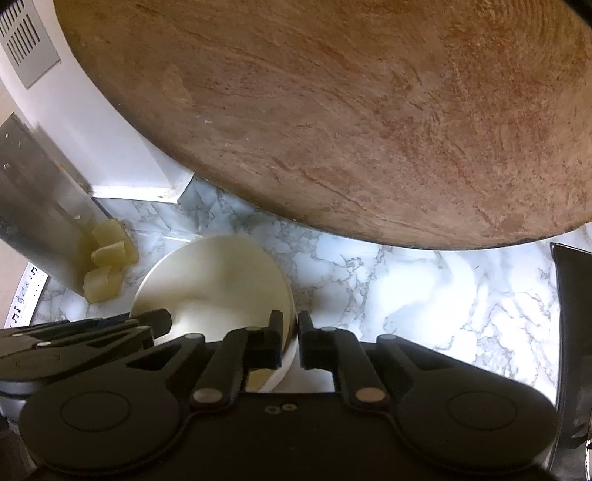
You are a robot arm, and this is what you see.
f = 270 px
How far is the surface at (106,51) from me, looking through this camera? Approximately 8.9 cm
Please determine whether the surface at (67,244) is closer to the camera than the surface at (271,161). Return a boolean. False
Distance from the surface at (106,51) to the surface at (67,244)? Approximately 20.9 cm
Estimate how far the surface at (202,322) lies from the surface at (126,124) in the physical scene. Approximately 15.3 cm
The surface at (202,322): less than 24 cm from camera? Return a boolean. True
